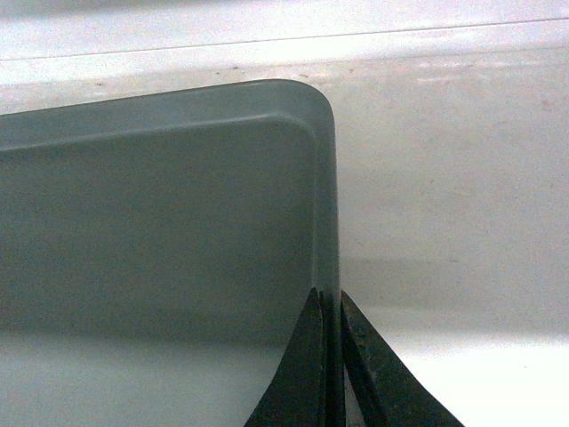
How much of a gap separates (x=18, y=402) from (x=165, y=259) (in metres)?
0.060

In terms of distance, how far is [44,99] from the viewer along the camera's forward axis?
0.951ft

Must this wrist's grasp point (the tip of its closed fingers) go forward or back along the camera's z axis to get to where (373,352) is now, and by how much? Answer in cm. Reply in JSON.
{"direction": "back", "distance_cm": 2.6}

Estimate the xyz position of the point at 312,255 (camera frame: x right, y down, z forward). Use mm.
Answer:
(8, 13, 131)

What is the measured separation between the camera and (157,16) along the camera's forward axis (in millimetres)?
259

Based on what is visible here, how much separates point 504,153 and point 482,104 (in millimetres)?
47

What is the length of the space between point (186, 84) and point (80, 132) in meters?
0.106

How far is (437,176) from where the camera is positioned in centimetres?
19.0

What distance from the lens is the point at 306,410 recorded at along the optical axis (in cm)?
6.2

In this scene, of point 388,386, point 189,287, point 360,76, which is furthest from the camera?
point 360,76

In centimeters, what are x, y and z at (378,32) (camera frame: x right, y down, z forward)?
(6.4, -13.8, 25.8)

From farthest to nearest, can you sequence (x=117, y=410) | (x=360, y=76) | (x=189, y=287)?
(x=360, y=76) → (x=189, y=287) → (x=117, y=410)

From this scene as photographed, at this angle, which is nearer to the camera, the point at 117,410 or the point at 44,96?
the point at 117,410

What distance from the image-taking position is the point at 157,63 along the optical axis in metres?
0.285

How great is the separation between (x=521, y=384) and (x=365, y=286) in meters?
0.063

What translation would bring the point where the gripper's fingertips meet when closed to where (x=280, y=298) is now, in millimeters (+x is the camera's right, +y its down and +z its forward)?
(-12, 2, 15)

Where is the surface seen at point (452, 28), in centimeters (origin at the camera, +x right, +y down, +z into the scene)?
(11.6, -13.8, 25.2)

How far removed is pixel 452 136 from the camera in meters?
0.210

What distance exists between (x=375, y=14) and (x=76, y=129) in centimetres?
20.9

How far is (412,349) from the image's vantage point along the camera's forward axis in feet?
0.439

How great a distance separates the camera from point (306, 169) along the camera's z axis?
0.158 meters

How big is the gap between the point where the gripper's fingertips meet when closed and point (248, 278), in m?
0.029

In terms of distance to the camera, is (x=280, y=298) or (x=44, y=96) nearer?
(x=280, y=298)

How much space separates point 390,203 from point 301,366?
12.4 cm

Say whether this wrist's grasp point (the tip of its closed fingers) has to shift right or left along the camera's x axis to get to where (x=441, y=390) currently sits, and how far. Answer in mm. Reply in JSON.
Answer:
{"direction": "right", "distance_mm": 44}

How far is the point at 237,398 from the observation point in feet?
0.314

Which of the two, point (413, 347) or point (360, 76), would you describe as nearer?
point (413, 347)
